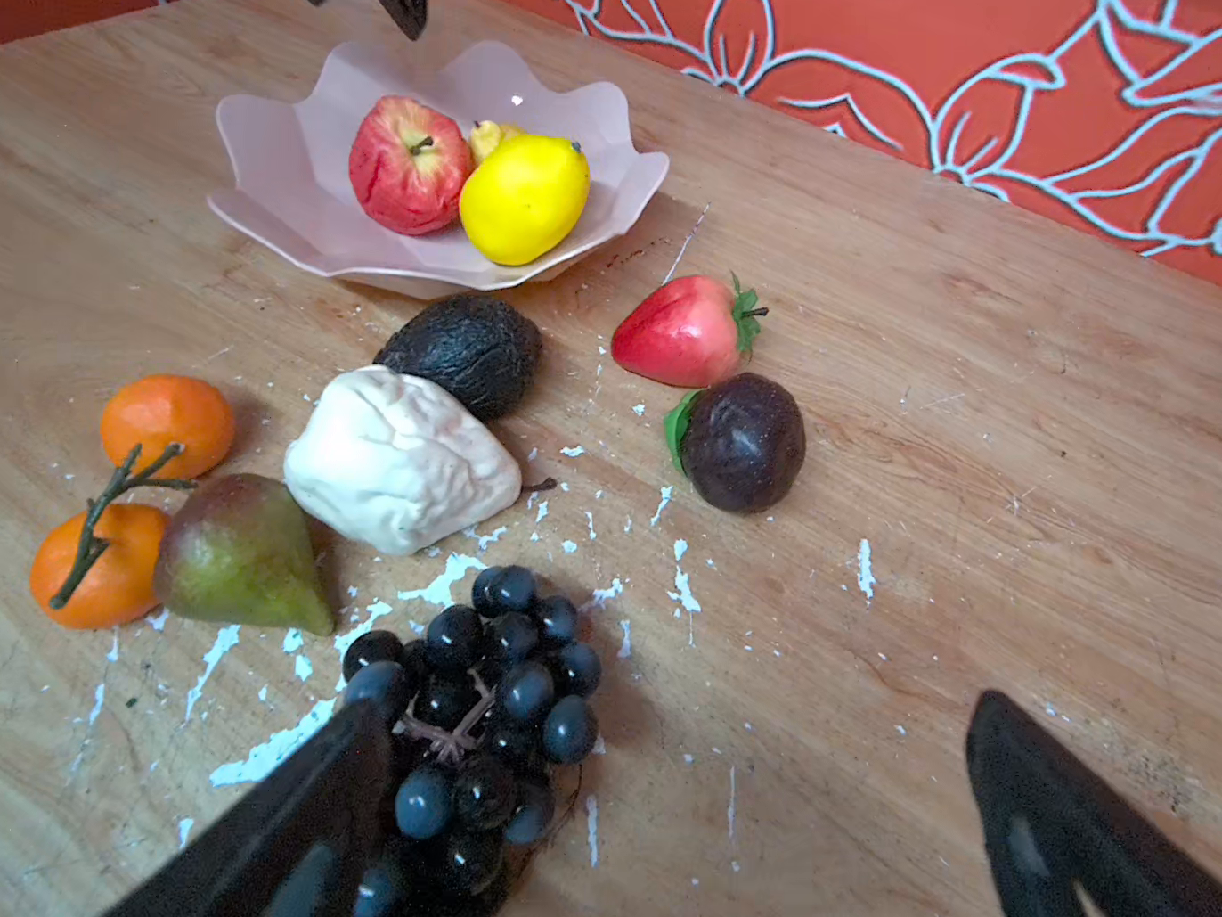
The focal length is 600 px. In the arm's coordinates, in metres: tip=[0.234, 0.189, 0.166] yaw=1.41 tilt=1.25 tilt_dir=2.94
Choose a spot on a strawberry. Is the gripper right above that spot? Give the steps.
Strawberry: pixel (680, 331)
Spot straight below the gripper: (631, 884)
Gap right in the image: about 0.010 m
Gap up in the image: about 0.215 m
Image right, in the arm's axes = (cos(yaw), sin(yaw)) = (cos(1.41), sin(1.41)) = (0.160, 0.987)
Image up, in the arm's axes = (-sin(yaw), cos(yaw)) = (-0.987, 0.160)
Move = gap right * image right + gap up * image up = 0.010 * (0.160, 0.987) + 0.215 * (-0.987, 0.160) = (-0.211, 0.044) m
Target = tip + move = (0.234, 0.189) + (-0.211, 0.044) = (0.023, 0.233) m
Length of the move = sqrt((-0.211)^2 + 0.044^2) = 0.216 m
Lined up (within 0.02 m)? 0.216 >= 0.02, so no
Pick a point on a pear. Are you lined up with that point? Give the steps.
Pear: pixel (242, 552)
Spot straight below the gripper: (631, 884)
Gap right in the image: about -0.145 m
Gap up in the image: about 0.078 m
Image right, in the arm's axes = (cos(yaw), sin(yaw)) = (cos(1.41), sin(1.41)) = (0.160, 0.987)
Image up, in the arm's axes = (-sin(yaw), cos(yaw)) = (-0.987, 0.160)
Move = gap right * image right + gap up * image up = -0.145 * (0.160, 0.987) + 0.078 * (-0.987, 0.160) = (-0.100, -0.131) m
Target = tip + move = (0.234, 0.189) + (-0.100, -0.131) = (0.134, 0.058) m
Length of the move = sqrt((-0.100)^2 + (-0.131)^2) = 0.165 m
Lined up (within 0.02 m)? 0.165 >= 0.02, so no
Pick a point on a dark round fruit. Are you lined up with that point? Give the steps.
Dark round fruit: pixel (743, 443)
Spot straight below the gripper: (631, 884)
Gap right in the image: about 0.036 m
Gap up in the image: about 0.139 m
Image right, in the arm's axes = (cos(yaw), sin(yaw)) = (cos(1.41), sin(1.41)) = (0.160, 0.987)
Image up, in the arm's axes = (-sin(yaw), cos(yaw)) = (-0.987, 0.160)
Move = gap right * image right + gap up * image up = 0.036 * (0.160, 0.987) + 0.139 * (-0.987, 0.160) = (-0.131, 0.058) m
Target = tip + move = (0.234, 0.189) + (-0.131, 0.058) = (0.103, 0.247) m
Length of the move = sqrt((-0.131)^2 + 0.058^2) = 0.143 m
Lined up (within 0.02 m)? 0.143 >= 0.02, so no
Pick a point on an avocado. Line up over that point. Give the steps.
Avocado: pixel (463, 353)
Spot straight below the gripper: (631, 884)
Gap right in the image: about -0.092 m
Gap up in the image: about 0.174 m
Image right, in the arm's axes = (cos(yaw), sin(yaw)) = (cos(1.41), sin(1.41)) = (0.160, 0.987)
Image up, in the arm's axes = (-sin(yaw), cos(yaw)) = (-0.987, 0.160)
Move = gap right * image right + gap up * image up = -0.092 * (0.160, 0.987) + 0.174 * (-0.987, 0.160) = (-0.186, -0.063) m
Target = tip + move = (0.234, 0.189) + (-0.186, -0.063) = (0.048, 0.126) m
Length of the move = sqrt((-0.186)^2 + (-0.063)^2) = 0.196 m
Already lined up (within 0.02 m)? 0.196 >= 0.02, so no
